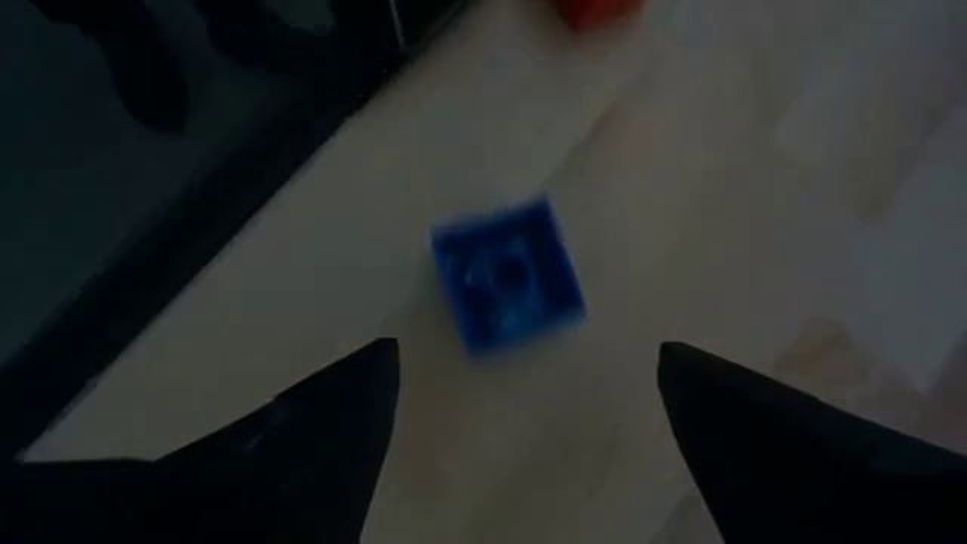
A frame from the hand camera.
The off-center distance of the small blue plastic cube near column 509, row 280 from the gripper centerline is 5mm left.
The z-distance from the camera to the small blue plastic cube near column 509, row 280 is 125mm.
